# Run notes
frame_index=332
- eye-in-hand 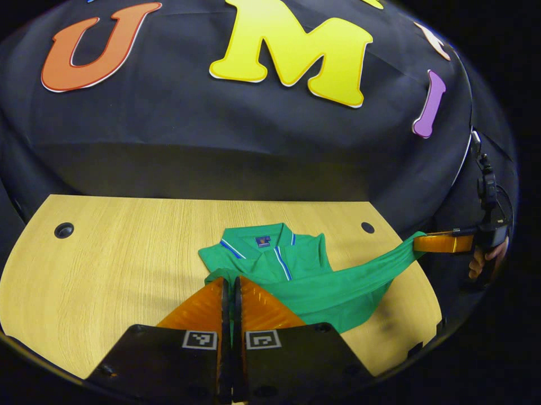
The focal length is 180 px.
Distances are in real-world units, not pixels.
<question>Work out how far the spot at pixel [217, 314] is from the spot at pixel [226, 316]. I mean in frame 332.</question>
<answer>0.5 cm</answer>
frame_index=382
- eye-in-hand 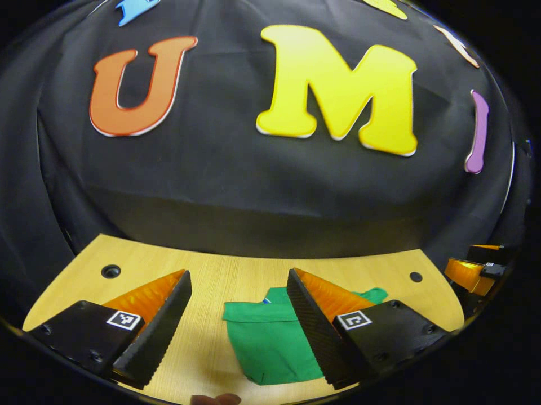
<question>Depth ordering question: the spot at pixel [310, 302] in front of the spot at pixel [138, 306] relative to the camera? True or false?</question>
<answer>false</answer>
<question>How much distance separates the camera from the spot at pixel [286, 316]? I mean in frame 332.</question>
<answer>8.6 cm</answer>
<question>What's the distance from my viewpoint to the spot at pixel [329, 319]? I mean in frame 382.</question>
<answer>6.8 cm</answer>
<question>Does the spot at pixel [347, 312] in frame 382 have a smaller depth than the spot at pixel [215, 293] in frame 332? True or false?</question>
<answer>true</answer>
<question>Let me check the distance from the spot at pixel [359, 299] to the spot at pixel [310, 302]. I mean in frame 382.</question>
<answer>3.1 cm</answer>
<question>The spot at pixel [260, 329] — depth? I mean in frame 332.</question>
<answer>7.2 cm</answer>
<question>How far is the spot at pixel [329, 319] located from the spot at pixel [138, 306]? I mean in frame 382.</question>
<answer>9.9 cm</answer>
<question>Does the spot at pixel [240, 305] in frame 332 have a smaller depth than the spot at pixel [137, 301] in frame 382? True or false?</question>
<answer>false</answer>
